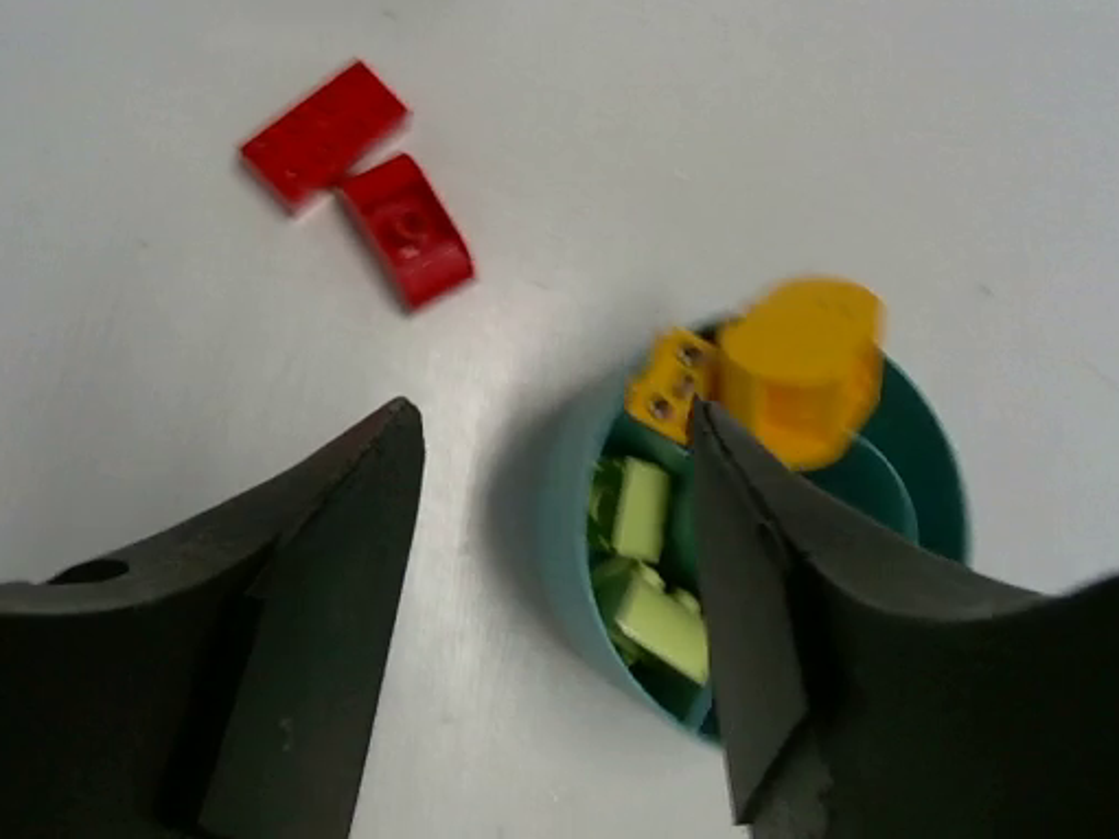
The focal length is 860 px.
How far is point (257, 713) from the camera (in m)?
0.080
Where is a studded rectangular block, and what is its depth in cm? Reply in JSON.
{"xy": [314, 143], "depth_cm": 34.1}
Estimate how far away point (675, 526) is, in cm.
29.8
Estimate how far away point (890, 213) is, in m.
0.447
